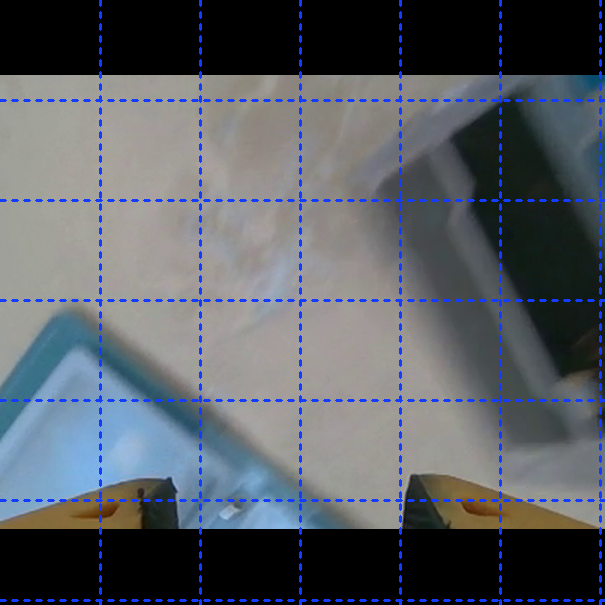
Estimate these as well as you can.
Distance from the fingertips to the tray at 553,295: 9.6 cm.
